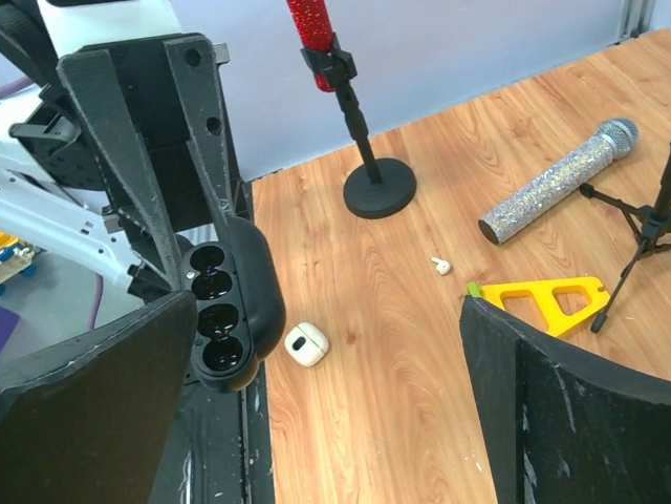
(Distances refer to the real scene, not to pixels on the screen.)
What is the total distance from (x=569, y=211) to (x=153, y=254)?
502mm

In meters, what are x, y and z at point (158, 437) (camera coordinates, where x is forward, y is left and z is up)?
(0.123, 0.048, -0.050)

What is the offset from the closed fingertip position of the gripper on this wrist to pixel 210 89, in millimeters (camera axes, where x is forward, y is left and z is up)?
(65, 57, 94)

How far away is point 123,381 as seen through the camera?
103mm

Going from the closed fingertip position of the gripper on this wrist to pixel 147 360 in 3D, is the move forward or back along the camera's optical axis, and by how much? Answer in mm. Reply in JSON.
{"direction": "back", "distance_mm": 34}

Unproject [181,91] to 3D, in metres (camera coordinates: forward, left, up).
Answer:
(0.211, 0.072, 0.075)

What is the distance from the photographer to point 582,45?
750mm

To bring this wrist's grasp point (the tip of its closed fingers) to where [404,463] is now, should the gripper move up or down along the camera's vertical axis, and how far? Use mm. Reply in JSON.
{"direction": "down", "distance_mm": 195}

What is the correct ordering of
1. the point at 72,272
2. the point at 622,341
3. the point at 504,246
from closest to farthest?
the point at 622,341
the point at 504,246
the point at 72,272

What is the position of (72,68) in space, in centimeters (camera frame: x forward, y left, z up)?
(19.4, 11.3, 7.9)

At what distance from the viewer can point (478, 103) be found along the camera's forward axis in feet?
2.35

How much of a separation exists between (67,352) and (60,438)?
0.02 m

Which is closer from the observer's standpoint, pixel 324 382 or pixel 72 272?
pixel 324 382

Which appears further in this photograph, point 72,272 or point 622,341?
point 72,272

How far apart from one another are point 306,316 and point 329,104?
376 mm

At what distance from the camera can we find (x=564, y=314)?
0.47m

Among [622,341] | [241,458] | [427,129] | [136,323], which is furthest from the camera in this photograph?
[427,129]

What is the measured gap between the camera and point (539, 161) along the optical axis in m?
0.61

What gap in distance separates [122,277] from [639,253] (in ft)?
1.82

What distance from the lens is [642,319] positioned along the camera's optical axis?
454 mm

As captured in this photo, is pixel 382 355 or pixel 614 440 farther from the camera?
pixel 382 355

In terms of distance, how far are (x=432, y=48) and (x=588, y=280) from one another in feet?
1.45

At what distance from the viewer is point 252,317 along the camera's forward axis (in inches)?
6.51

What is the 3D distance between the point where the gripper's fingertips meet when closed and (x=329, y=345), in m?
0.41

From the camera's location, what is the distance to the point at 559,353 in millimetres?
92

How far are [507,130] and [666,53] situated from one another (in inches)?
10.24

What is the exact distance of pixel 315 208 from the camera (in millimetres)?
699
